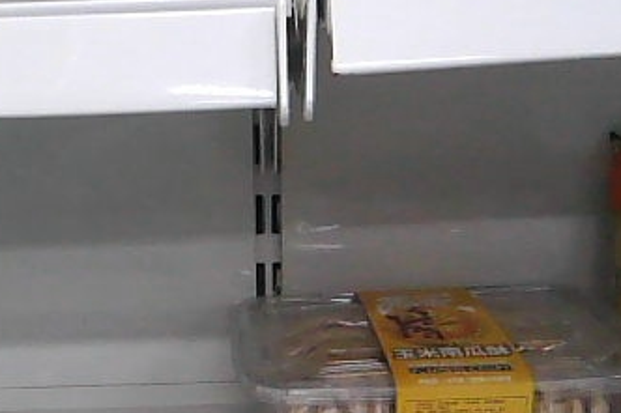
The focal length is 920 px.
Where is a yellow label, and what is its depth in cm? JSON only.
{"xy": [462, 378], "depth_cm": 49.9}
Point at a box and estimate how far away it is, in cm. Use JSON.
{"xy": [309, 354], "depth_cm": 55.1}
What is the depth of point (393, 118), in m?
0.615
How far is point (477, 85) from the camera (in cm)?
60.5
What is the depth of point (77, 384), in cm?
68.6
